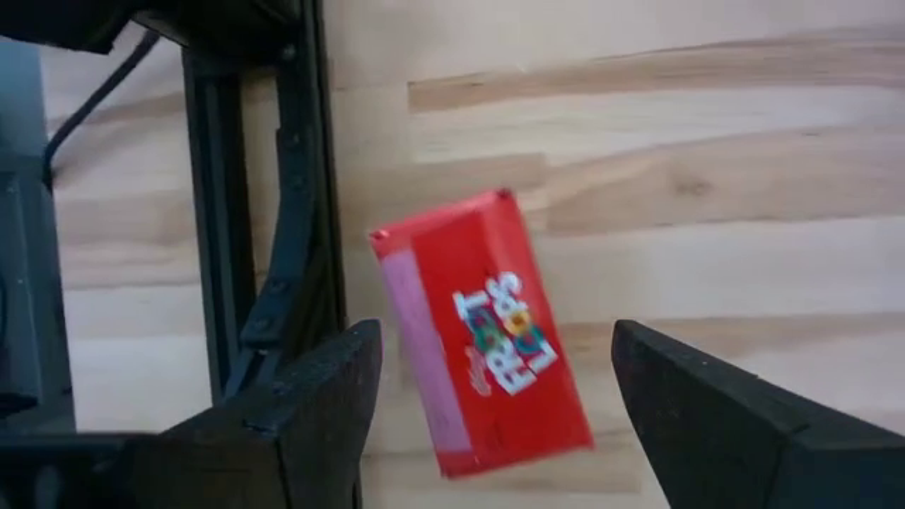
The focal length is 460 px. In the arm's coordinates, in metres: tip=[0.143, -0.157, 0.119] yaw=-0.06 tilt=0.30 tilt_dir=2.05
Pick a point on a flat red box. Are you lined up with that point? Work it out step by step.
Flat red box: pixel (481, 335)
Where the gripper would land: (508, 304)
Gap right in the image ~ -0.008 m
Gap up in the image ~ -0.011 m
Image right, in the arm's axes = (cos(yaw), sin(yaw)) = (cos(-0.06), sin(-0.06)) = (0.998, -0.060)
Image up, in the arm's axes = (-sin(yaw), cos(yaw)) = (0.060, 0.998)
Move = gap right * image right + gap up * image up = -0.008 * (0.998, -0.060) + (-0.011) * (0.060, 0.998) = (-0.009, -0.010) m
Target = tip + move = (0.143, -0.157) + (-0.009, -0.010) = (0.134, -0.167) m
Distance to move = sqrt((-0.009)**2 + (-0.010)**2) = 0.013 m
Lined up (within 0.02 m)? 0.013 < 0.02, so yes
